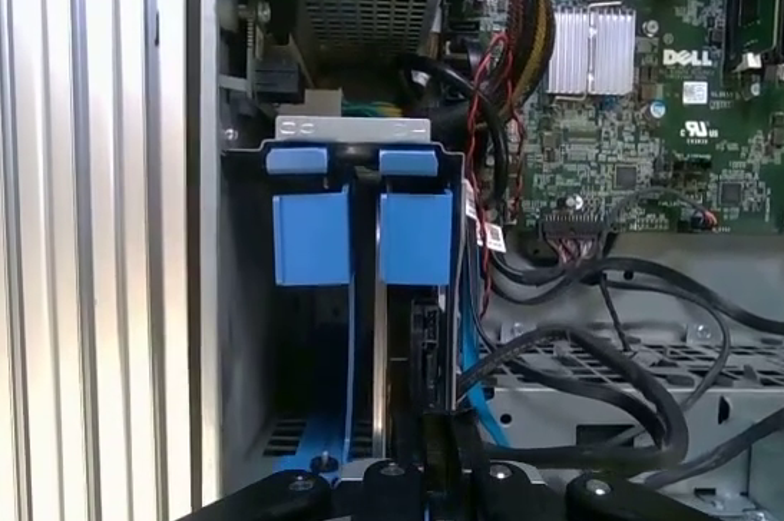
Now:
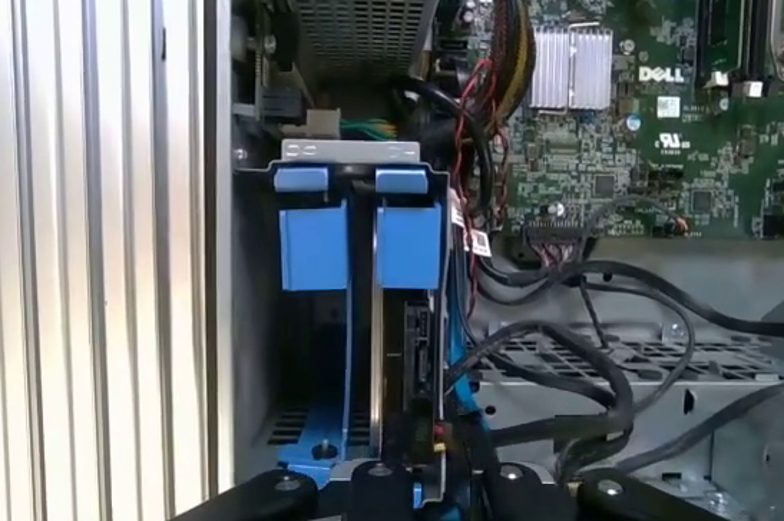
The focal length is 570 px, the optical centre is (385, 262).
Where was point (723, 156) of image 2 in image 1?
[753, 146]
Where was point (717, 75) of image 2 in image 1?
[749, 56]
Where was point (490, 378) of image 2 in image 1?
[506, 384]
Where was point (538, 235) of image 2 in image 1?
[555, 230]
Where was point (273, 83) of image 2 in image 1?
[267, 56]
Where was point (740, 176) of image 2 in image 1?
[772, 167]
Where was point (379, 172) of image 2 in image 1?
[383, 152]
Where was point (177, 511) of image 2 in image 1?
[170, 519]
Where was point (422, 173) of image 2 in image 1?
[432, 154]
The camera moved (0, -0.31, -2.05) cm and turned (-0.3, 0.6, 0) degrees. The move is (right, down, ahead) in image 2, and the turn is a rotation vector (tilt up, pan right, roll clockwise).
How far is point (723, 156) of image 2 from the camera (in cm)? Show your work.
Match in image 1: (753, 146)
Lens distortion: small
With the camera's turn undone = (753, 146) rotated by (0.3, -0.6, 0) degrees = (745, 144)
Parallax in x = 745 − 723 = 22 px
Pixels from centre = 745 − 385 = 360 px
Depth = (focal length × move right − pixels from centre × move ahead) ÷ parallax = (570 × 0 − 360 × (-2.05)) ÷ 22 = (0 − (-738)) ÷ 22 = 738 ÷ 22 = 33.5 cm
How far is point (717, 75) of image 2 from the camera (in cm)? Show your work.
Match in image 1: (749, 56)
Lens distortion: small
With the camera's turn undone = (749, 56) rotated by (0.3, -0.6, 0) degrees = (741, 54)
Parallax in x = 741 − 717 = 24 px
Pixels from centre = 741 − 385 = 356 px
Depth = (focal length × move right − pixels from centre × move ahead) ÷ parallax = (570 × 0 − 356 × (-2.05)) ÷ 24 = (0 − (-729.8)) ÷ 24 = 729.8 ÷ 24 = 30.4 cm
